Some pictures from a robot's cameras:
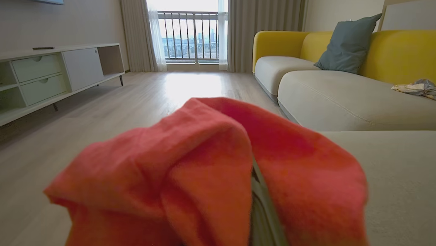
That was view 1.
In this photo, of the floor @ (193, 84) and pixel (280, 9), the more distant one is pixel (280, 9).
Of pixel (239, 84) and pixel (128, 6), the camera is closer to pixel (239, 84).
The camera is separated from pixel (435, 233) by 24 cm.
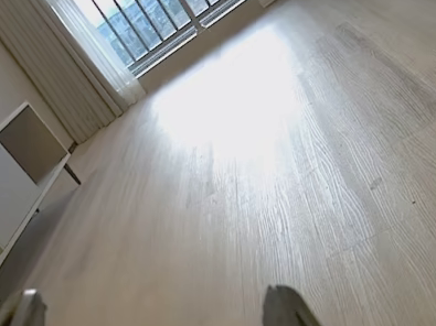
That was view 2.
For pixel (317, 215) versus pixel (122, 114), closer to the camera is pixel (317, 215).
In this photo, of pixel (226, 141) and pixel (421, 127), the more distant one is pixel (226, 141).
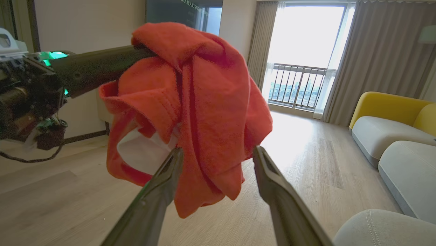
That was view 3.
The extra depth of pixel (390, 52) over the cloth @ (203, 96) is 257 cm.
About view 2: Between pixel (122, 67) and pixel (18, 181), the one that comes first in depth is pixel (18, 181).
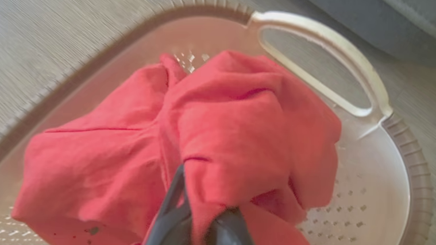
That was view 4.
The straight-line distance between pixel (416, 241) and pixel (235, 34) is 18 cm.
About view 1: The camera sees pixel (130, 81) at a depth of 290 cm.
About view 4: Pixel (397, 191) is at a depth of 19 cm.
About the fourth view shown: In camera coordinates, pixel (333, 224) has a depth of 23 cm.
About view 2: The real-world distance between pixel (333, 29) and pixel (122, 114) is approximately 182 cm.
